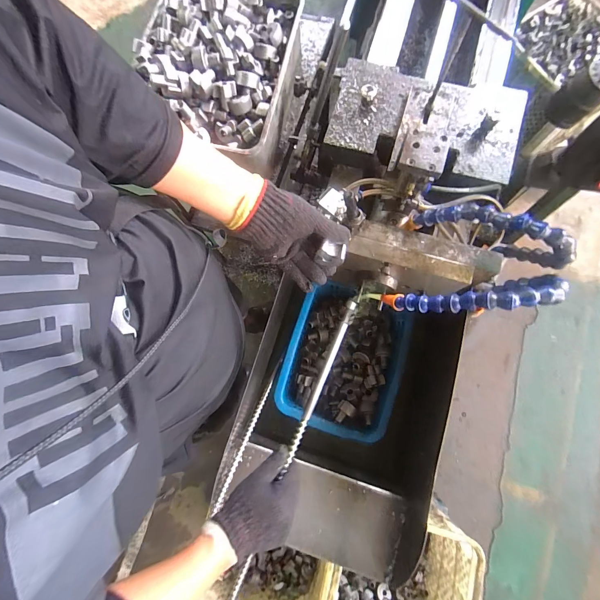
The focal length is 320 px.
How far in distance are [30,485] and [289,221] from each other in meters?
0.328

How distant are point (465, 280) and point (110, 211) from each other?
0.477 metres

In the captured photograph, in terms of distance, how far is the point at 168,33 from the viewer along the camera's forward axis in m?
0.609

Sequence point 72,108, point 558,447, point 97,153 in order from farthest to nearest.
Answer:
1. point 558,447
2. point 97,153
3. point 72,108

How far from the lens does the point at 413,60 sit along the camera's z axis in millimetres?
805

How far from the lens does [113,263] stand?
276 mm

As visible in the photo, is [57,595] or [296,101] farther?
[296,101]

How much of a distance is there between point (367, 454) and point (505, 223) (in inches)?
22.02

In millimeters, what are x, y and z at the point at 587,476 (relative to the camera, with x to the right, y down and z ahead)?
(1033, 636, 1162)

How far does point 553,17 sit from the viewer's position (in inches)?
44.74

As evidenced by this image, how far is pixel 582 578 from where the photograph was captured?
112.6 centimetres

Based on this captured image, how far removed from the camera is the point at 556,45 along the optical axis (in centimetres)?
111.0

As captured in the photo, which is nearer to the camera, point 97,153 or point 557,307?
point 97,153

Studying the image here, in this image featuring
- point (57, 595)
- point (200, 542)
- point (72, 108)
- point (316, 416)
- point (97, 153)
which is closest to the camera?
point (57, 595)

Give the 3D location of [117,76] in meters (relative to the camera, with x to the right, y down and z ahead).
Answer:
(-0.164, -0.200, 0.281)

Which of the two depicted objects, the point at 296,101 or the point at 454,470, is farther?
the point at 454,470

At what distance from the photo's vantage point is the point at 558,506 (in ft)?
3.819

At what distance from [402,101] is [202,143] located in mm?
439

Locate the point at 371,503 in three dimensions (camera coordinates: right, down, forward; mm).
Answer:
(131, 378, 590)

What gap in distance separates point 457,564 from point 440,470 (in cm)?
36.9

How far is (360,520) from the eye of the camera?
23.16 inches

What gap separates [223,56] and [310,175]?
11.07 inches

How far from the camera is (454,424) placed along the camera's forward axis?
1.244 meters
